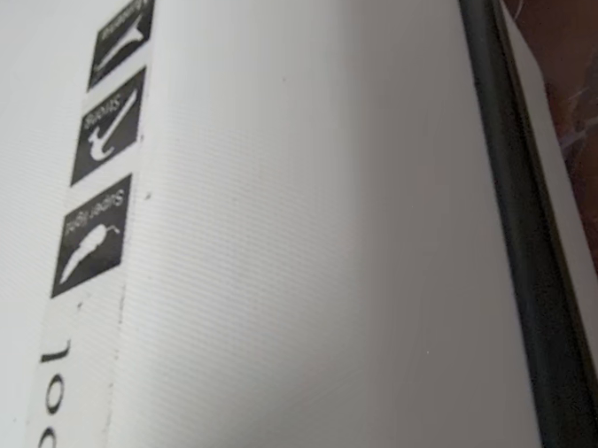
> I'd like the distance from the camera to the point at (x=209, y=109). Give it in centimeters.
about 12 cm
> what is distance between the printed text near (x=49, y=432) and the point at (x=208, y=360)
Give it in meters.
about 0.04 m
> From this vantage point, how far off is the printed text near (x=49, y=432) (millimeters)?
about 113 mm
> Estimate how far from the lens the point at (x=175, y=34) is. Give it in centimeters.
about 13 cm
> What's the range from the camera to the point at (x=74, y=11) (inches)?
about 7 in
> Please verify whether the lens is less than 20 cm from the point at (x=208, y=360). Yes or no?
yes
